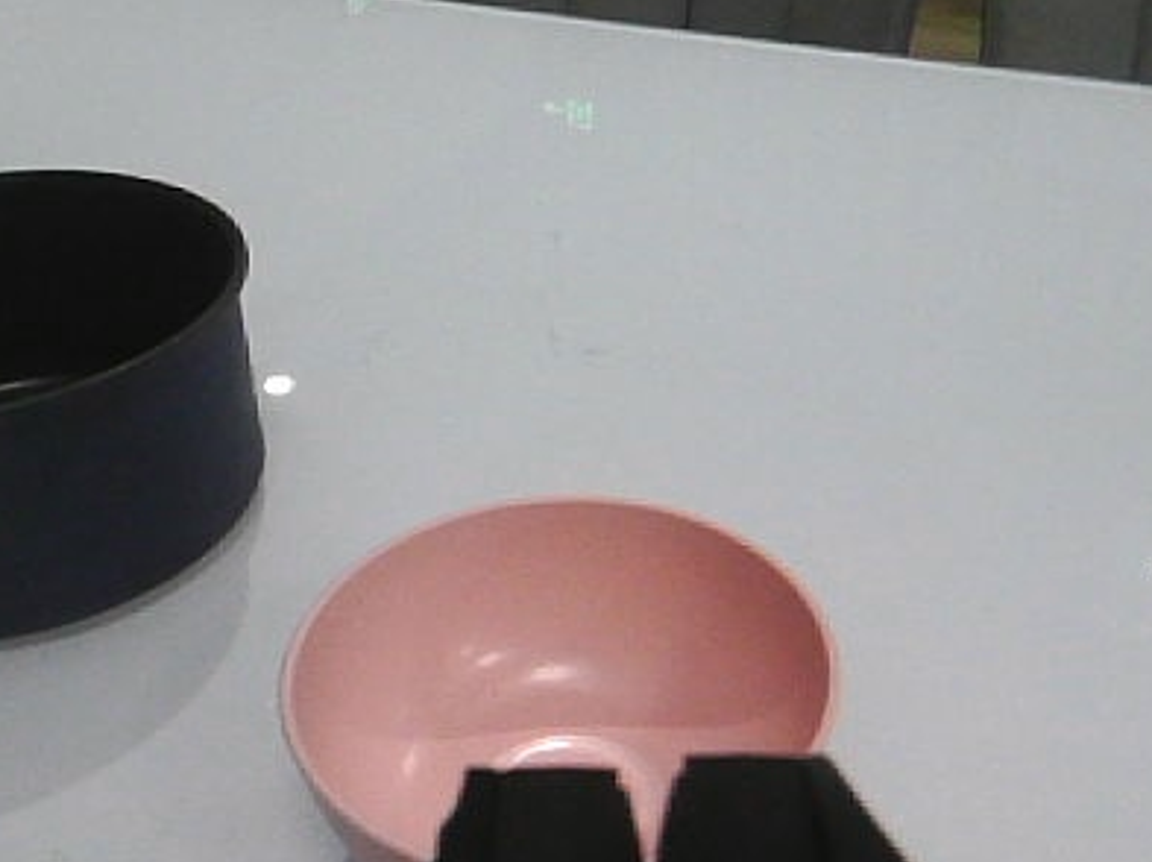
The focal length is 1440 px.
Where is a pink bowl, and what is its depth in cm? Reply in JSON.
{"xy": [614, 634], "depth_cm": 40.8}
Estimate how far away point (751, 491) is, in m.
0.51
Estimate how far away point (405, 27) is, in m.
0.94
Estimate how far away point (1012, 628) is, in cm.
44.8
